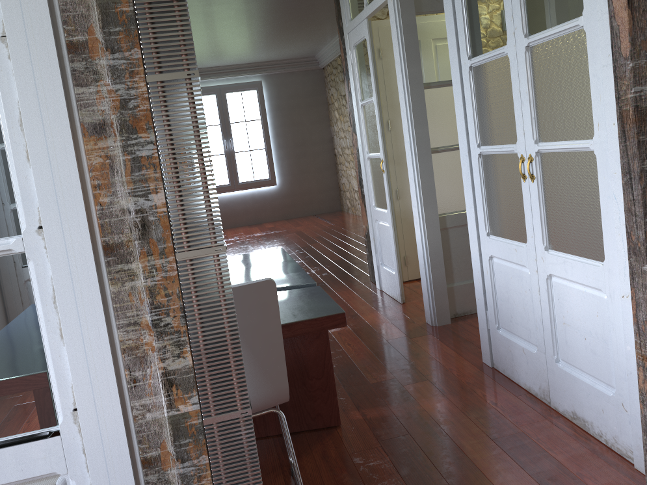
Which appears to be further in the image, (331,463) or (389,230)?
(389,230)

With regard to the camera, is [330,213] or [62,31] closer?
[62,31]

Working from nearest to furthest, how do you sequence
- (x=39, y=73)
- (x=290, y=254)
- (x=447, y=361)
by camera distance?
(x=39, y=73)
(x=447, y=361)
(x=290, y=254)

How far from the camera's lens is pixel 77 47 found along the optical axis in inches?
48.2

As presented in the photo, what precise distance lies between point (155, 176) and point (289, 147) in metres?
9.87

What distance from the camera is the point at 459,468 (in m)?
2.26

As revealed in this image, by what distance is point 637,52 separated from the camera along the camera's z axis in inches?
55.5

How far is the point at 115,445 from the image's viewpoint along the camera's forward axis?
137cm

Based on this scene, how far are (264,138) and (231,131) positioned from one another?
0.63 metres

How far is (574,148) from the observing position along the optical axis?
213 cm

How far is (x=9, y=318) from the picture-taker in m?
1.31

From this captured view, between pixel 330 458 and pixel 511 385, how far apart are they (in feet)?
3.31

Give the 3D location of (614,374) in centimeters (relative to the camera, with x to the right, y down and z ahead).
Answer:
(107, 48, 214)

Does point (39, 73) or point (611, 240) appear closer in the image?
point (39, 73)

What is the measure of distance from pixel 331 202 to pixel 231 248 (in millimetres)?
3319

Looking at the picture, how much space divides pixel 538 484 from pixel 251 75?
9650 mm

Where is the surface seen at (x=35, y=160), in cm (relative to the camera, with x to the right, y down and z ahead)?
(-63, -18, 125)

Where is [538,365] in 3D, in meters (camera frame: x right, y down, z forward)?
(0.98, 0.56, 2.66)

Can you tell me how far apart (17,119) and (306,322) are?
1249mm

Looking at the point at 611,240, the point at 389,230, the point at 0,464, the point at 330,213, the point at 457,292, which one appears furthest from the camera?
the point at 330,213

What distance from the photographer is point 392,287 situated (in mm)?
4676

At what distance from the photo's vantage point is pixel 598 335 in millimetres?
2208

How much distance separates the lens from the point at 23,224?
4.20 feet
